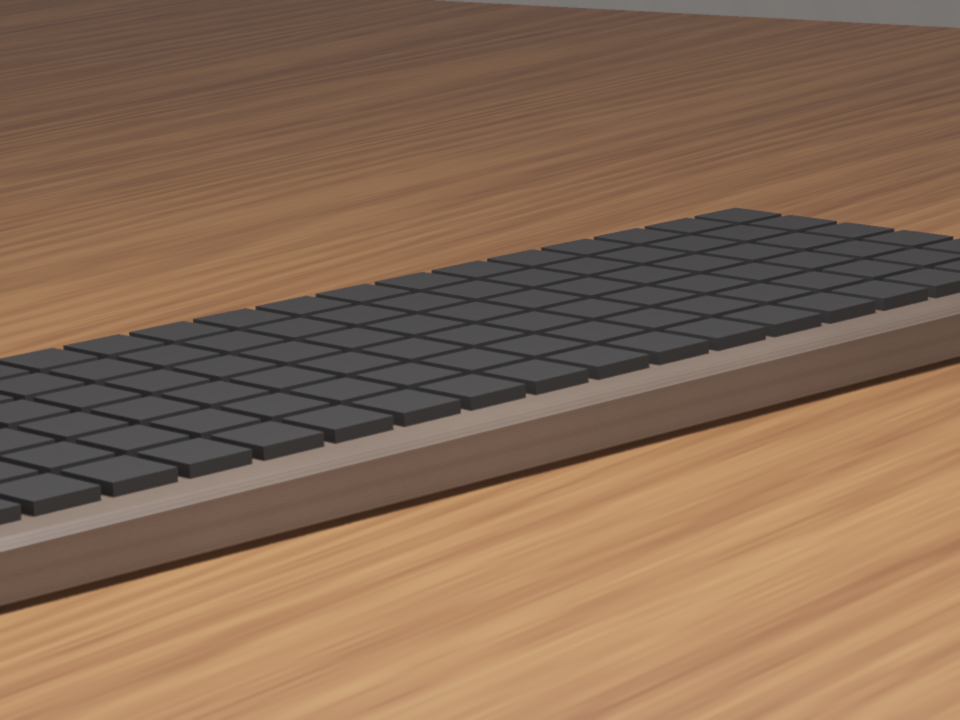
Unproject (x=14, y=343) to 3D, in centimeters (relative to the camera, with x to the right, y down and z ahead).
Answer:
(-11.5, -0.4, 94.7)

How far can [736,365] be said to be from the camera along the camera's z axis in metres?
0.84

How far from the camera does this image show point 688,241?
3.160 feet

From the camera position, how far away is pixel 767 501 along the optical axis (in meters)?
0.77

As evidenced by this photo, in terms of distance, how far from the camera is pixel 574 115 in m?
1.30

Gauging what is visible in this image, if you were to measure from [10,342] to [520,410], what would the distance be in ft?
0.66

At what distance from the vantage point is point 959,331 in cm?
88.9

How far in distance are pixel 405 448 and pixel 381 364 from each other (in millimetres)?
61

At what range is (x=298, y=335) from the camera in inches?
33.89

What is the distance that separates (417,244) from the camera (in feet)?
3.50

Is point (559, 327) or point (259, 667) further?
point (559, 327)

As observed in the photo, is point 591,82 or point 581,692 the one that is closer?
point 581,692

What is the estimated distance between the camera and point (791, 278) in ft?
2.99

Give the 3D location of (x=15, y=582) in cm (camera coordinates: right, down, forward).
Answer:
(-8.5, 4.1, 70.2)

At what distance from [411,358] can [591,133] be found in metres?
0.44

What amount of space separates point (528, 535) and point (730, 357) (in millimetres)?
107

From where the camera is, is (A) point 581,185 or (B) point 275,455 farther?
(A) point 581,185

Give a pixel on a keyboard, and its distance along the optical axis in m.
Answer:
(443,385), 0.804 m
